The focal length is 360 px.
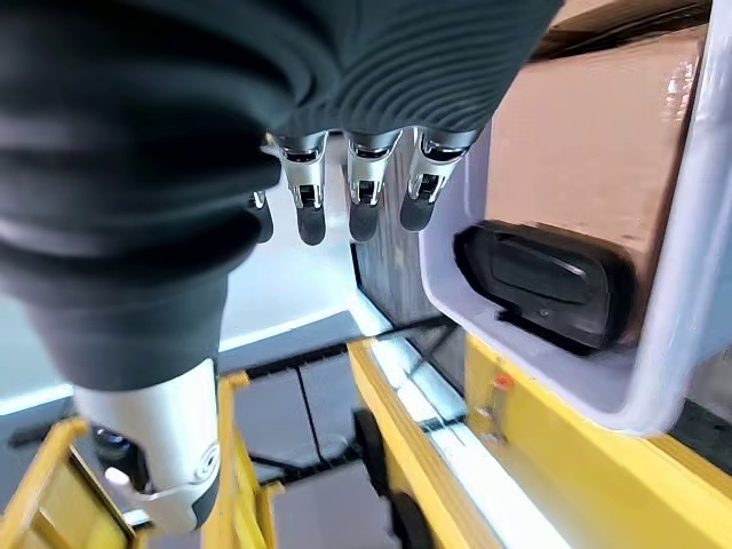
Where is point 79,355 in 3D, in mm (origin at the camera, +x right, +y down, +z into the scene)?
(-48, 11, 64)

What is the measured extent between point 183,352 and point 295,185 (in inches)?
4.08

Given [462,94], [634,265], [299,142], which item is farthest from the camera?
[634,265]

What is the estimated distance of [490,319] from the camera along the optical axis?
506 millimetres

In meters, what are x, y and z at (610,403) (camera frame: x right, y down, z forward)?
(0.250, 0.106, 0.346)

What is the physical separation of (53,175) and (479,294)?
1.838 feet

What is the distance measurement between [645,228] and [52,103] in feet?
1.38

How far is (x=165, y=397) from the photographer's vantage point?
0.242ft

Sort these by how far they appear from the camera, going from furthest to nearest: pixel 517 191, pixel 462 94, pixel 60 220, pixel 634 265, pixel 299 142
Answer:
pixel 517 191, pixel 634 265, pixel 299 142, pixel 462 94, pixel 60 220

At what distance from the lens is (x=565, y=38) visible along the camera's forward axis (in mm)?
351

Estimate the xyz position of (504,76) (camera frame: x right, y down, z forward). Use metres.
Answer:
(0.033, -0.046, 0.077)

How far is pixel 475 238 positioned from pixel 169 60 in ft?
1.74

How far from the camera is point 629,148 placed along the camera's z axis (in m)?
0.33

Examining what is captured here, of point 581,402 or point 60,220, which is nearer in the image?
point 60,220

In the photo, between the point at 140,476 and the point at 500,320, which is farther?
the point at 500,320

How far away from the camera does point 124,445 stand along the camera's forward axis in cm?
7.6

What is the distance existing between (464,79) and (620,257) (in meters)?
0.37

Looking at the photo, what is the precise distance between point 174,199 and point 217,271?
0.01 m

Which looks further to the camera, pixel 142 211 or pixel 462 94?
pixel 462 94

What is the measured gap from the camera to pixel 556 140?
0.39 metres

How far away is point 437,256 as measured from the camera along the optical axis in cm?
57.4

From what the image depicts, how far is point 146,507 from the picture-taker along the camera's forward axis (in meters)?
0.09

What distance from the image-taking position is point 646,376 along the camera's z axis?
293mm
